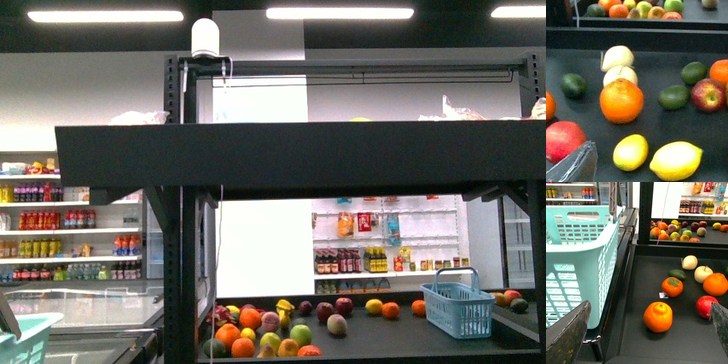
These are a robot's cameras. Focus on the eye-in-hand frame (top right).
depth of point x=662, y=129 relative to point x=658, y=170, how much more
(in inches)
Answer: Along the depth axis, point x=662, y=129 lies beyond point x=658, y=170 by 5.9 inches.
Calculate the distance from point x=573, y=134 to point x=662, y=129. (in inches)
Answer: Point x=573, y=134 and point x=662, y=129 are 7.5 inches apart.
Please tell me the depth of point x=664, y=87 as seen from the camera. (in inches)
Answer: The image puts point x=664, y=87 at a depth of 32.4 inches.
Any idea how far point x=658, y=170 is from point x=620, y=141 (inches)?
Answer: Going straight from point x=658, y=170 to point x=620, y=141 covers 6.0 inches.
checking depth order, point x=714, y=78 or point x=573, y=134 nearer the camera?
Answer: Looking at point x=714, y=78 and point x=573, y=134, the camera sits closer to point x=573, y=134.
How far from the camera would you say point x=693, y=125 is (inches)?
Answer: The camera is separated from point x=693, y=125 by 26.9 inches.
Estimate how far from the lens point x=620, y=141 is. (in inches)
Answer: Measured from the camera, point x=620, y=141 is 26.0 inches away.
